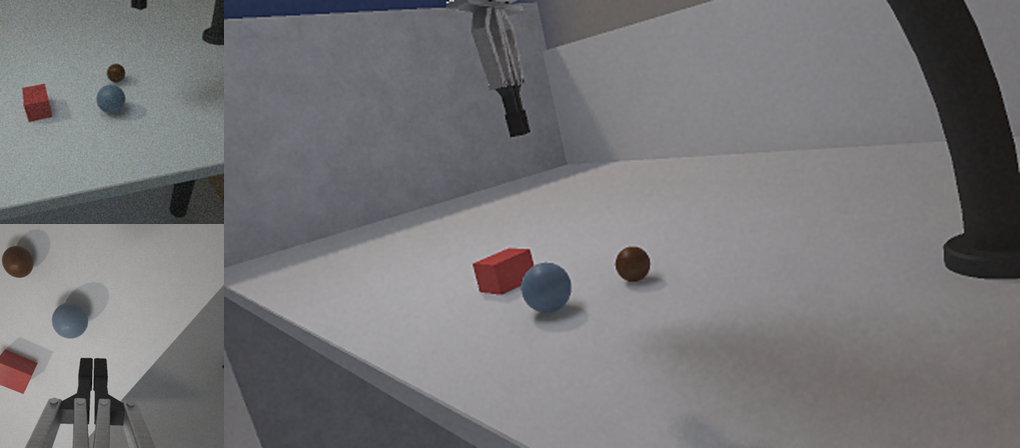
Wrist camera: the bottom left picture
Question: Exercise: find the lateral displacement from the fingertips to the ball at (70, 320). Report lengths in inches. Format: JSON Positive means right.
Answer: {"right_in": -1.4}

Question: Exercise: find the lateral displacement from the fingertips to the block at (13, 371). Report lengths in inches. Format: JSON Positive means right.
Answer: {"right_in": -5.5}

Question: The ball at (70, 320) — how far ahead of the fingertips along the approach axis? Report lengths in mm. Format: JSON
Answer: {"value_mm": 149}

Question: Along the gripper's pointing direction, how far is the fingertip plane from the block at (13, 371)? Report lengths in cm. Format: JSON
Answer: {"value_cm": 16.1}

